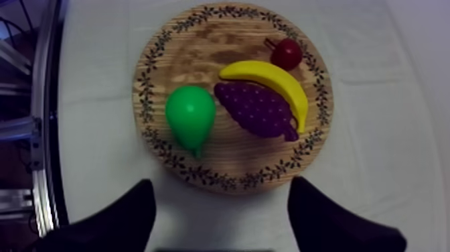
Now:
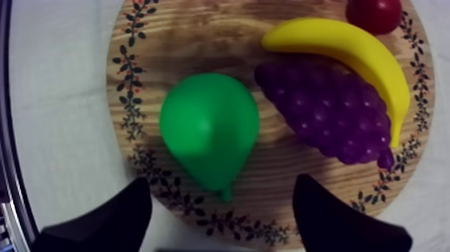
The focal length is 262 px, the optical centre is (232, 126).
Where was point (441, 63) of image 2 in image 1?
[341, 85]
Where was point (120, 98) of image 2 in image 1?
[140, 100]
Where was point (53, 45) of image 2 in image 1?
[97, 67]
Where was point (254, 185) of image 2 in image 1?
[214, 151]
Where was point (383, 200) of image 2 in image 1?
[298, 166]
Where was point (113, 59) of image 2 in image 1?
[137, 79]
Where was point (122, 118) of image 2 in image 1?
[140, 111]
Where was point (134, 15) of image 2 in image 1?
[150, 56]
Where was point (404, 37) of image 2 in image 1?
[309, 69]
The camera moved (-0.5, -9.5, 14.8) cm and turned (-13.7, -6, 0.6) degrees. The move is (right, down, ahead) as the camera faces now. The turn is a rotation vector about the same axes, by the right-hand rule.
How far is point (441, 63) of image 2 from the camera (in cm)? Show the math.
In image 1: (341, 85)
Lens distortion: too large to triangulate
Depth by eye ~ 20.8 cm
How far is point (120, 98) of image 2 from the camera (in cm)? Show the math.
In image 1: (140, 100)
Lens distortion: too large to triangulate
Depth by eye ~ 18.9 cm
